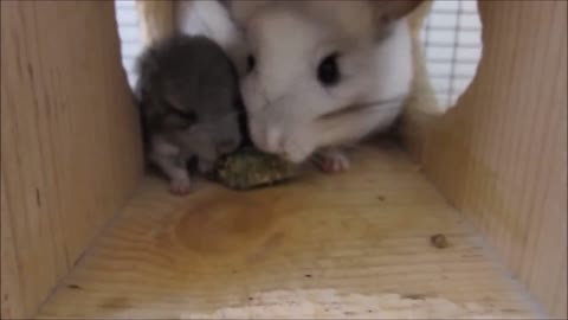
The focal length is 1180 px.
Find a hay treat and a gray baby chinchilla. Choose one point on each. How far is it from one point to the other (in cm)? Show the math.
Hay treat: pixel (253, 170), depth ≈ 49.0 cm
Gray baby chinchilla: pixel (187, 106), depth ≈ 48.6 cm
Gap in the image plane ≈ 3.8 cm
Depth gap = 49.0 − 48.6 = 0.4 cm
Straight-line distance = √(gap in the image plane² + depth gap²) = √(3.8² + 0.4²) = 3.8 cm
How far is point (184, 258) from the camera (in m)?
0.43
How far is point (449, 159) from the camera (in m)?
0.48
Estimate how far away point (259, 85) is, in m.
0.48
